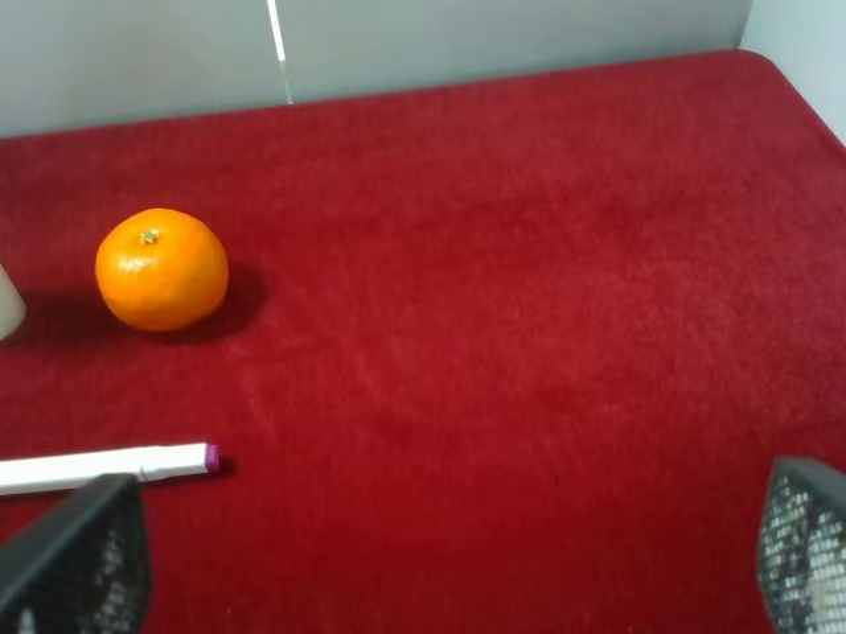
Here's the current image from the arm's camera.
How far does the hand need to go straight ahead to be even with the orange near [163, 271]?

About 33.3 centimeters along the axis.

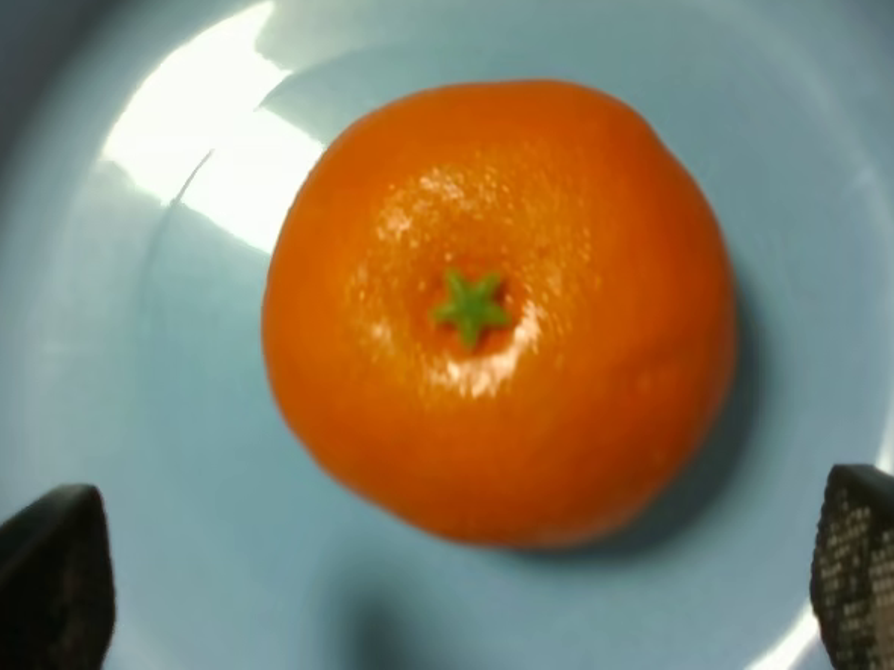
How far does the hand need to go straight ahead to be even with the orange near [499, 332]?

About 1.6 centimeters along the axis.

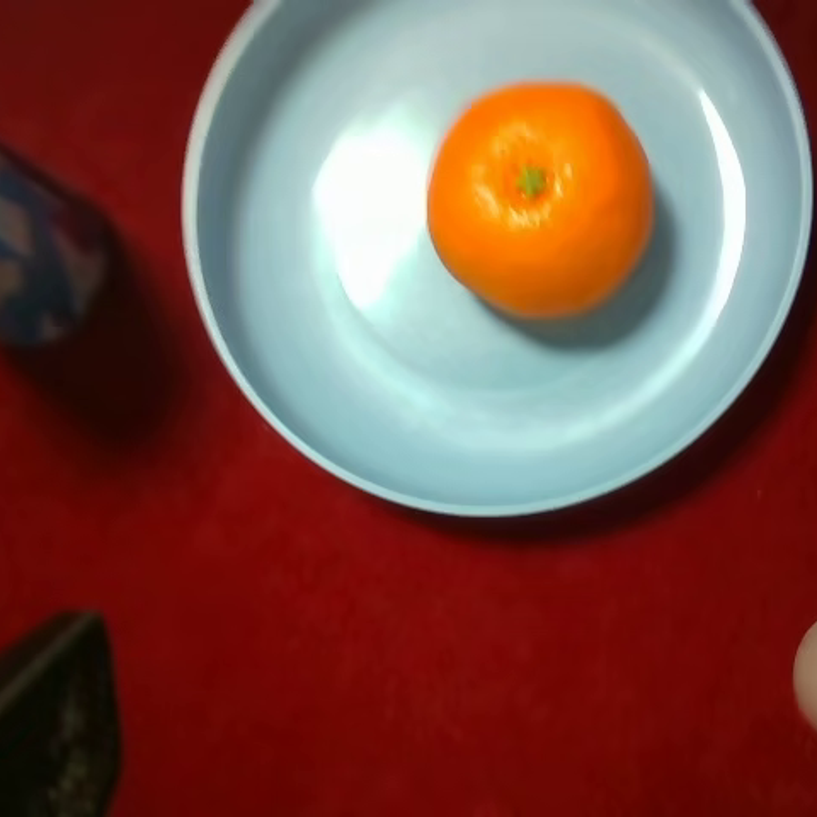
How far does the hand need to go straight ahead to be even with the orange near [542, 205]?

About 22.0 centimeters along the axis.

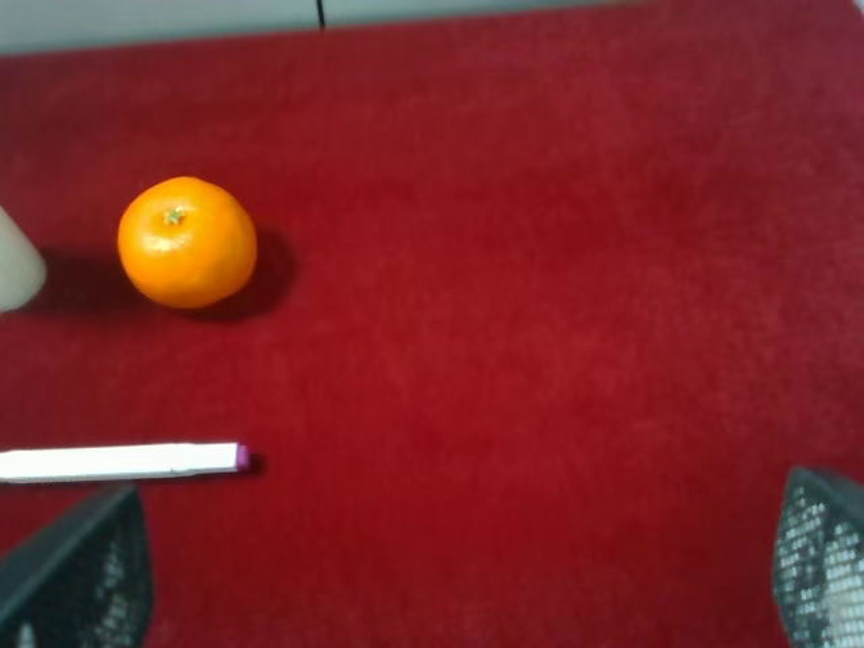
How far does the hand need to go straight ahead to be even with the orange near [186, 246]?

About 32.7 centimeters along the axis.

